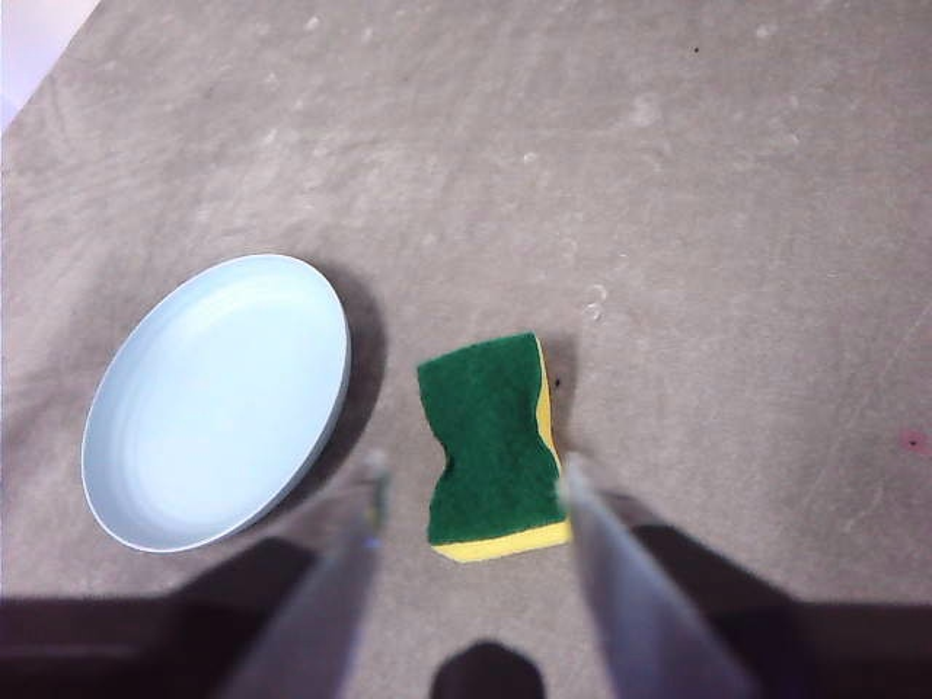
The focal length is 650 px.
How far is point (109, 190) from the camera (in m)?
0.627
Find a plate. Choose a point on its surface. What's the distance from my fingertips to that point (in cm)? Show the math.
Where the fingertips would meet: pixel (476, 474), depth ≈ 13.4 cm
Plate: pixel (214, 408), depth ≈ 42.7 cm
Forward = object depth − fingertip depth = 42.7 − 13.4 = 29.3 cm
Right of the fingertips ≈ -17.0 cm
Down from the fingertips ≈ 1.4 cm
Distance = √(forward² + right² + down²) = √(29.3² + (-17.0)² + 1.4²) = 33.9 cm
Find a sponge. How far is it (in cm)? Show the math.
Location: (497, 508)
Opposite edges: (470, 346), (502, 555)
Span in pixels = √((502 − 470)² + (555 − 346)²) = 211 px
Actual span ≈ 10.2 cm
Depth = focal length × actual span / span in pixels = 650 × 10.2 / 211 = 31.4 cm
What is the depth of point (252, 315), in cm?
45.5
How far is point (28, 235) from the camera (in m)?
0.649
